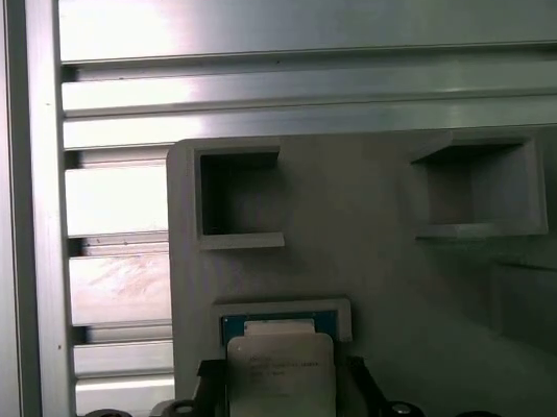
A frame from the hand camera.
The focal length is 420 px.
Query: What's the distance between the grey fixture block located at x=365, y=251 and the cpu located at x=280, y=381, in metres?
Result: 0.066 m
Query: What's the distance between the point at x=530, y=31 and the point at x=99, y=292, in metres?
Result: 0.235 m
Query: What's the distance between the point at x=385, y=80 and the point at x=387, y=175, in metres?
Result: 0.046 m
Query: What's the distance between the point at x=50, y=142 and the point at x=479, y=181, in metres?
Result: 0.191 m
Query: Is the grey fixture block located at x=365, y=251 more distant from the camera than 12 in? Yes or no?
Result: no
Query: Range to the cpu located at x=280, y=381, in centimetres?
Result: 16.3 cm
